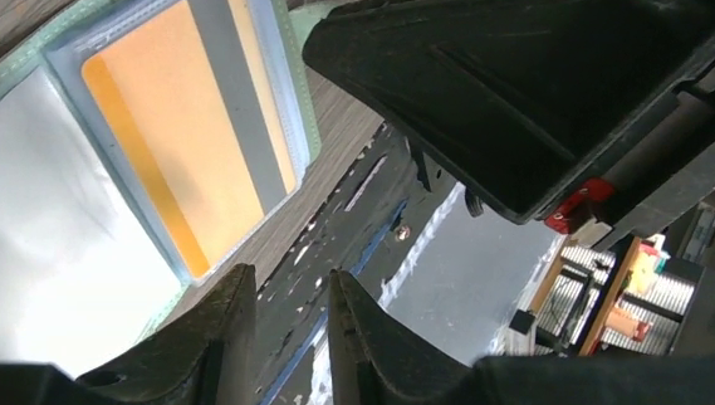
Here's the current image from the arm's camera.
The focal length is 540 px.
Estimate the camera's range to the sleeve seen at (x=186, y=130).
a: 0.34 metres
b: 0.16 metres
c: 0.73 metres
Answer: b
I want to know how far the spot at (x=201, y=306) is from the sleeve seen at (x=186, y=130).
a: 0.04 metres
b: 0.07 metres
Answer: b
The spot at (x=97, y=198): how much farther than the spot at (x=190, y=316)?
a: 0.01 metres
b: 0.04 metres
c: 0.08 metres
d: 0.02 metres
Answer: b
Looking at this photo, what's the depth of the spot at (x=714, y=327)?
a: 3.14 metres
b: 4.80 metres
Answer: a
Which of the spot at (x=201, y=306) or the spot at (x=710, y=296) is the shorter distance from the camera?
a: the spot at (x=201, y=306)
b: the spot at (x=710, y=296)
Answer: a
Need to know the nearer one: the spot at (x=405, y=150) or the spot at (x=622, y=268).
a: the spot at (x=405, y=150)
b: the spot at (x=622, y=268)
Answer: a
